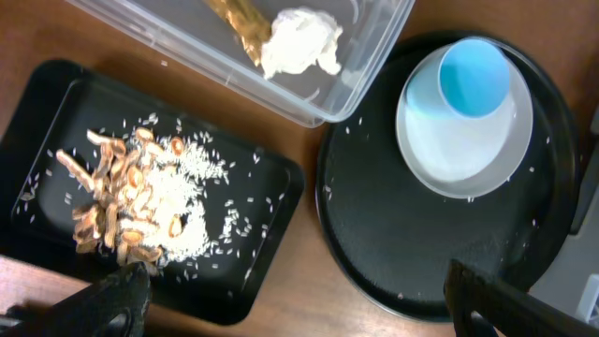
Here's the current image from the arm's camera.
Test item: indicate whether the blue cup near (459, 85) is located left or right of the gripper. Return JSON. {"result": "right"}
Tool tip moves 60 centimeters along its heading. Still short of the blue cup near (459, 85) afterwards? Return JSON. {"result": false}
